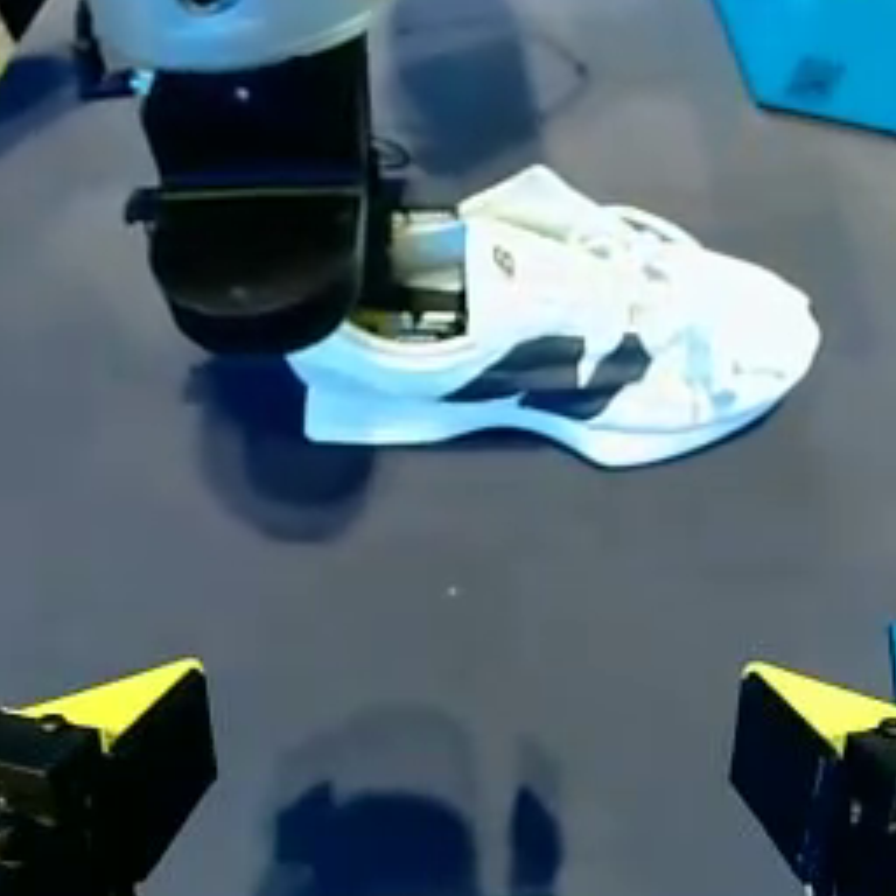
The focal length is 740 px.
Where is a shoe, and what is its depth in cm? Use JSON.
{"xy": [554, 316], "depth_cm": 31.7}
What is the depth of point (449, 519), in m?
0.366
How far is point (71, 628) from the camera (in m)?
0.321
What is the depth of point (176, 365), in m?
0.390
